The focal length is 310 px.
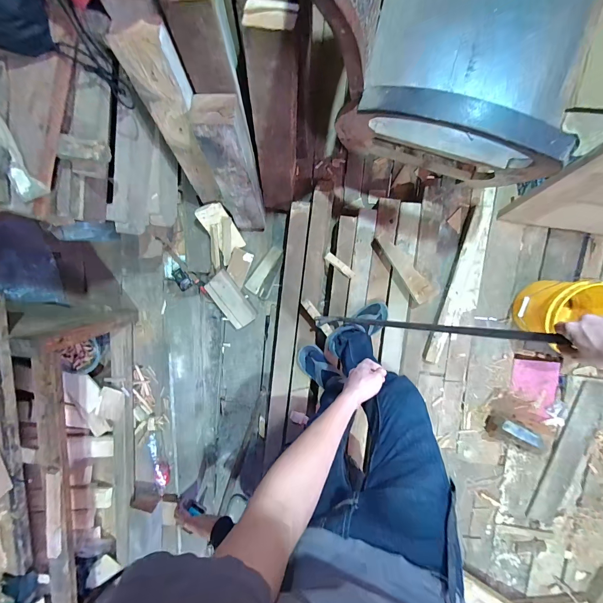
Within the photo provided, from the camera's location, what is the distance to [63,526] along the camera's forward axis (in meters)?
1.10

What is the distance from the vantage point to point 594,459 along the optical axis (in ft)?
4.31

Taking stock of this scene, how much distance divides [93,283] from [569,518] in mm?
2356

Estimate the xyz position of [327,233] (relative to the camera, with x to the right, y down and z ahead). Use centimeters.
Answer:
(9.7, -25.6, 117.3)

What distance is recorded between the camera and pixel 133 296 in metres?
1.42

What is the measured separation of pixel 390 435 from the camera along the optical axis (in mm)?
628

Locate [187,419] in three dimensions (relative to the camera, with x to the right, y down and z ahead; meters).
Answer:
(-0.523, 0.538, 1.423)

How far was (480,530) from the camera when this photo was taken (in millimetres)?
1404

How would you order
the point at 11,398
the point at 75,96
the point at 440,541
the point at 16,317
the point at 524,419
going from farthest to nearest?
the point at 524,419
the point at 16,317
the point at 11,398
the point at 75,96
the point at 440,541

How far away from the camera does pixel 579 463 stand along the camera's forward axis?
1319 millimetres

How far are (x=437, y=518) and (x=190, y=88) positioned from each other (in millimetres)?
1053

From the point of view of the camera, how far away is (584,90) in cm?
114.7

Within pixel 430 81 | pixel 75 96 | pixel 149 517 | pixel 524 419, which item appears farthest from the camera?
pixel 149 517

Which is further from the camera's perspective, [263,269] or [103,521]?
[103,521]

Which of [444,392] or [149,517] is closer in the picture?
[444,392]

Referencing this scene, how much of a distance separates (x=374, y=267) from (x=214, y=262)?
2.170ft

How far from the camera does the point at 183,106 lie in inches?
31.03

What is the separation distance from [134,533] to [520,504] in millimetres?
1764

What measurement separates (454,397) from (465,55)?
119.8 centimetres

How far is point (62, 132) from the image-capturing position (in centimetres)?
70.1

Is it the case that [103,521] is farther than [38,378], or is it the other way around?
[103,521]

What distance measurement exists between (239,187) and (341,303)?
1.826 ft

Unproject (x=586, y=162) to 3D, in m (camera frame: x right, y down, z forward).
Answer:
(0.775, -0.377, 0.844)
